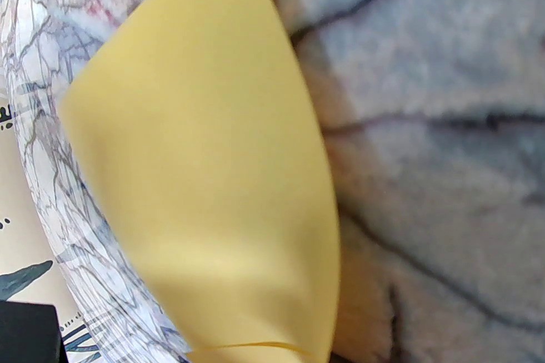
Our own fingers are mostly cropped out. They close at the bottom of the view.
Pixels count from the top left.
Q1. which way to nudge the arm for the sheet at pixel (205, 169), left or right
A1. left

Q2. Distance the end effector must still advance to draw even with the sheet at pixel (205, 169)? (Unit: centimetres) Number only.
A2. 2.8

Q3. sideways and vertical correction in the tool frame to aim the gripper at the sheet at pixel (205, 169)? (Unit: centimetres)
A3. left: 3.3; up: 4.0

